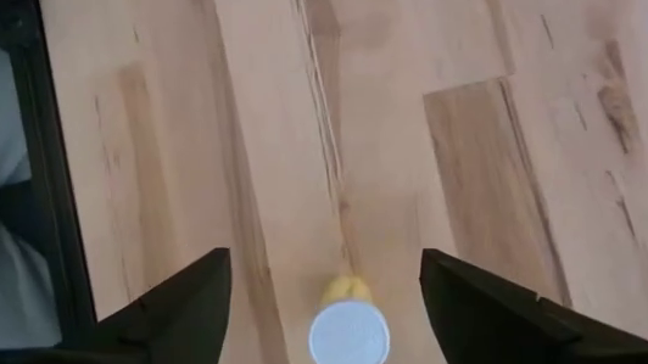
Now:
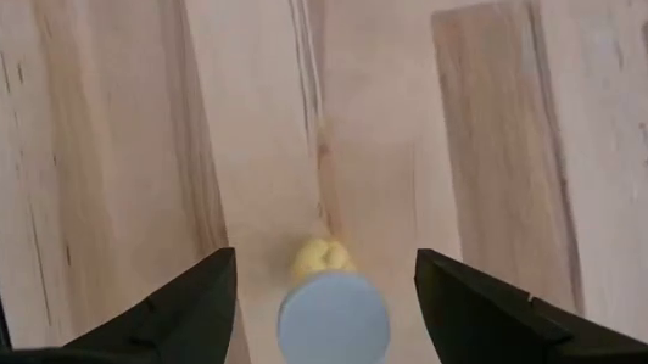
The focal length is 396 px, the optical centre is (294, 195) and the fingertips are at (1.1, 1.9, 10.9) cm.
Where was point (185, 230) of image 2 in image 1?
[240, 274]
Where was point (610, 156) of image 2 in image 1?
[585, 199]
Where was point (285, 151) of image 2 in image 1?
[314, 208]
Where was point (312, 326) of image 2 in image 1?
[334, 338]
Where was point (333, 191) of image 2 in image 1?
[353, 237]
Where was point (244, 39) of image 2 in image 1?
[279, 126]
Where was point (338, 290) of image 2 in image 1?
[352, 310]
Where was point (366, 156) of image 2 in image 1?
[378, 208]
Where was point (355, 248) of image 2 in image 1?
[372, 283]
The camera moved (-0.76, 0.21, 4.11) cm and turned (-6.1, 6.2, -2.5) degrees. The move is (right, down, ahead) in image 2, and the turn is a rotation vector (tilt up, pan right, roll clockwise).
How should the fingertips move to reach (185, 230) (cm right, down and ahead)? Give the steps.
In image 1: (240, 274)
Lens distortion: small
Without the rotation = (240, 274) rotated by (6.1, -6.2, 2.5) degrees = (194, 229)
Parallax in x = 194 − 185 = 9 px, too small to triangulate
Estimated depth ≈ 15.4 cm
Right of the camera = (x − centre x) × depth ÷ focal length = (185 − 294) × 15.4 ÷ 396 = -4.2 cm
Down from the camera = (y − centre y) × depth ÷ focal length = (230 − 195) × 15.4 ÷ 396 = 1.4 cm
Offset = (right, down, depth) − fingertips = (-4.2, 1.4, 15.4) − (1.1, 1.9, 10.9) = (-5.3, -0.5, 4.5) cm
Between the fingers? no
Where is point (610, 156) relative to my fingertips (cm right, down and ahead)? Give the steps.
In image 1: (585, 199)
Lens distortion: small
Without the rotation = (585, 199) rotated by (6.1, -6.2, 2.5) degrees = (525, 169)
Parallax in x = 525 − 610 = -85 px
Pixels from centre = 525 − 294 = 231 px
Depth = (focal length × move right − pixels from centre × move ahead) ÷ parallax = (396 × (-0.76) − 231 × 4.11) ÷ (-85) = (-300.96 − 949.41) ÷ (-85) = -1250.37 ÷ (-85) = 14.7 cm
Right of the camera ≈ 11.9 cm
Down from the camera ≈ -1.5 cm
Offset = (right, down, depth) − fingertips = (11.9, -1.5, 14.7) − (1.1, 1.9, 10.9) = (10.8, -3.4, 3.8) cm
Between the fingers? no
